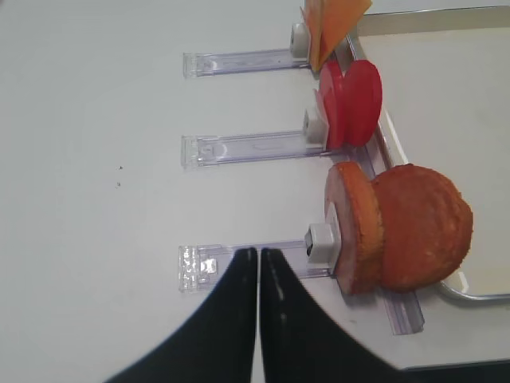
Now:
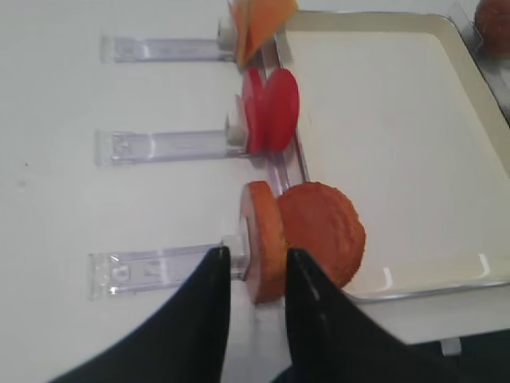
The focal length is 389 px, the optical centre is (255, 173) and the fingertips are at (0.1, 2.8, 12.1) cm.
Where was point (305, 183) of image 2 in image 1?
[395, 168]
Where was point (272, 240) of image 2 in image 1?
[366, 214]
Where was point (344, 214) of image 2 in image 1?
[445, 191]
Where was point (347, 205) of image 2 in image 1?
[447, 182]
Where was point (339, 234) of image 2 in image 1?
[441, 213]
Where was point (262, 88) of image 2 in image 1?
[342, 78]
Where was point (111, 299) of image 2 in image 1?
[200, 291]
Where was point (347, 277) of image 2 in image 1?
[454, 261]
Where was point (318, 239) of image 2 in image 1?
[416, 222]
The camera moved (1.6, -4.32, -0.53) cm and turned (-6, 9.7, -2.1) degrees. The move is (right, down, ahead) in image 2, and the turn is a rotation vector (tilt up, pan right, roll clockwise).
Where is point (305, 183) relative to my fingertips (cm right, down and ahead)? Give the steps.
Match in image 1: (395, 168)
Lens distortion: small
Without the rotation = (395, 168) rotated by (6, -9.7, 2.1) degrees = (326, 132)
Disparity in y = 132 - 183 = -51 px
Pixels from centre = 132 - 173 = -41 px
Depth = (focal length * move down - pixels from centre * move ahead) / disparity = (389 * (-4.32) - (-41) * (-0.53)) / (-51) = (-1680.48 - 21.73) / (-51) = -1702.21 / (-51) = 33.4 cm
Right of the camera = (x - centre x) * depth / focal length = (305 - 255) * 33.4 / 389 = 4.3 cm
Down from the camera = (y - centre y) * depth / focal length = (183 - 173) * 33.4 / 389 = 0.9 cm
Offset = (right, down, depth) - fingertips = (4.3, 0.9, 33.4) - (0.1, 2.8, 12.1) = (4.2, -1.9, 21.3) cm
Would closing now pinch that exact spot? no
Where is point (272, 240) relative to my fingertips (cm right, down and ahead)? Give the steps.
Match in image 1: (366, 214)
Lens distortion: small
Without the rotation = (366, 214) rotated by (6, -9.7, 2.1) degrees = (296, 175)
Disparity in y = 175 - 240 = -65 px
Pixels from centre = 175 - 173 = 2 px
Depth = (focal length * move down - pixels from centre * move ahead) / disparity = (389 * (-4.32) - 2 * (-0.53)) / (-65) = (-1680.48 - (-1.06)) / (-65) = -1679.42 / (-65) = 25.8 cm
Right of the camera = (x - centre x) * depth / focal length = (272 - 255) * 25.8 / 389 = 1.1 cm
Down from the camera = (y - centre y) * depth / focal length = (240 - 173) * 25.8 / 389 = 4.4 cm
Offset = (right, down, depth) - fingertips = (1.1, 4.4, 25.8) - (0.1, 2.8, 12.1) = (1.0, 1.6, 13.7) cm
Would closing now pinch that exact spot? no
